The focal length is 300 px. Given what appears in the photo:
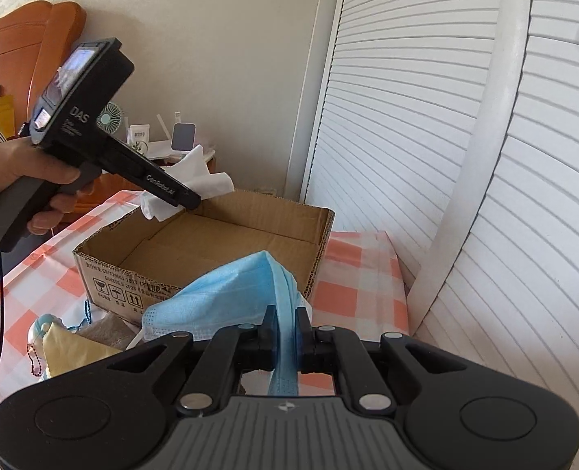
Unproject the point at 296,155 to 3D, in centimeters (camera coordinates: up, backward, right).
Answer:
(28.9, -108.4, 2.5)

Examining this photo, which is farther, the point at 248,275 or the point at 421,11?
the point at 421,11

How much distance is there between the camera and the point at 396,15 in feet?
1.594

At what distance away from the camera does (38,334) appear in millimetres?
209

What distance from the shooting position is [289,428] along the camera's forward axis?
0.048 metres

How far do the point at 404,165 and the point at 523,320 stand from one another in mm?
356

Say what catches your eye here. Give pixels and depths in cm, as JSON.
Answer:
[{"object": "grey cloth", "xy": [108, 326], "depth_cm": 25.8}, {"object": "white cloth", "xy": [211, 180], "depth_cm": 32.0}, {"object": "checked tablecloth", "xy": [357, 282], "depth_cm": 42.2}, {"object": "small blue toy", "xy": [42, 326], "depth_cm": 21.3}, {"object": "blue face mask", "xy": [222, 298], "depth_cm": 14.7}, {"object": "yellow cloth", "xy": [73, 351], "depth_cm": 21.2}]

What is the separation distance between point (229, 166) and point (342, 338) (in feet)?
3.468

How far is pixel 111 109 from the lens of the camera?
71.3 cm

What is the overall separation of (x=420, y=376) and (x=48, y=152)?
9.43 inches

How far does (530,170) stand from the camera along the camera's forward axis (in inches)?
8.86

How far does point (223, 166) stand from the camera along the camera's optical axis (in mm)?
1076

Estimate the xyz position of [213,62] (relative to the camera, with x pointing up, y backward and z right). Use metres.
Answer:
(0.573, -0.866, -0.250)

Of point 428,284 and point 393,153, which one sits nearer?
point 428,284

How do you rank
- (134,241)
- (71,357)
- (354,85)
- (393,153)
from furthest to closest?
(354,85) > (393,153) > (134,241) > (71,357)

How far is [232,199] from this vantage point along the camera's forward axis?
0.477m

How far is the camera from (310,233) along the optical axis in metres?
0.474

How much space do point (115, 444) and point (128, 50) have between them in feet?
3.622
